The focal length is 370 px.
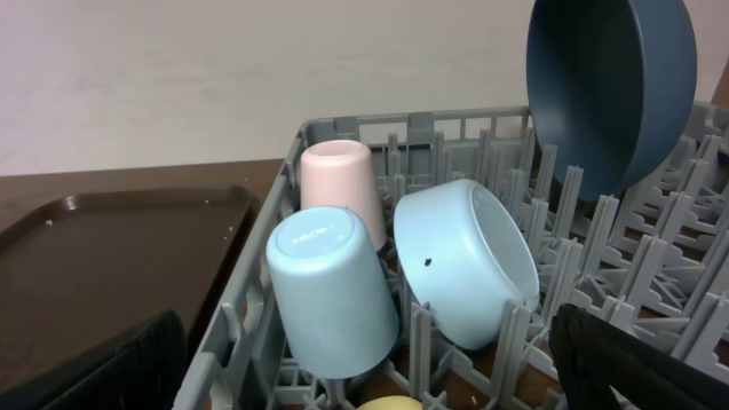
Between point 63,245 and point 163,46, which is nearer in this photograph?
point 63,245

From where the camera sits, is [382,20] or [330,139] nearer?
[330,139]

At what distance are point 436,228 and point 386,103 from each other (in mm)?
389

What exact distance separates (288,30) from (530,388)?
0.511 m

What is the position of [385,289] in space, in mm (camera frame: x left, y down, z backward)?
(-12, 51, -224)

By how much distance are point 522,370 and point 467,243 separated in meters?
0.109

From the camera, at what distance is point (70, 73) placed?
1.803 feet

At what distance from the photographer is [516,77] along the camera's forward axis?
21.96 inches

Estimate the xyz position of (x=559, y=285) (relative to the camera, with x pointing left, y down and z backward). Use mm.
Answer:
(-137, 57, -262)

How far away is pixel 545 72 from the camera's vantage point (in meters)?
0.389

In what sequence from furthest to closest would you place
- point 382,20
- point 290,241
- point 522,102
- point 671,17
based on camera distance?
point 522,102, point 382,20, point 671,17, point 290,241

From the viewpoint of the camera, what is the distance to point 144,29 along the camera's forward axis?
0.520m

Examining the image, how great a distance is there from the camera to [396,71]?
55.2 cm

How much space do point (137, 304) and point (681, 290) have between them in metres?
0.474

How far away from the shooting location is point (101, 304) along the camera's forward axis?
0.346 m

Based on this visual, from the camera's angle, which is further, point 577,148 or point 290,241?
point 577,148

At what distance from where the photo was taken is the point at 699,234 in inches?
14.74

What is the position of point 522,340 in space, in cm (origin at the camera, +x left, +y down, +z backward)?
(-8.9, 7.7, -21.0)

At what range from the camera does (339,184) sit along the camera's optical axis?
27.9 cm

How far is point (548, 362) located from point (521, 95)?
438 millimetres

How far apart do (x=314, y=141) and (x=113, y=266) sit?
26.4cm

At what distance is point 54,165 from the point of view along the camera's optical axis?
624 millimetres

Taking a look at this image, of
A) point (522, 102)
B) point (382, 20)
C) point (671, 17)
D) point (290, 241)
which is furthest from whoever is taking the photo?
point (522, 102)
